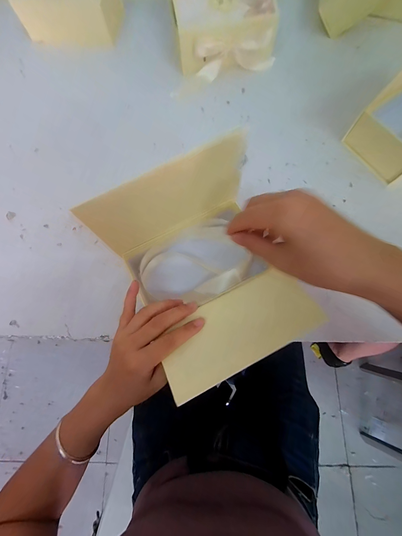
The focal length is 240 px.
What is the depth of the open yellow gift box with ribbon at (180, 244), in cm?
25.1
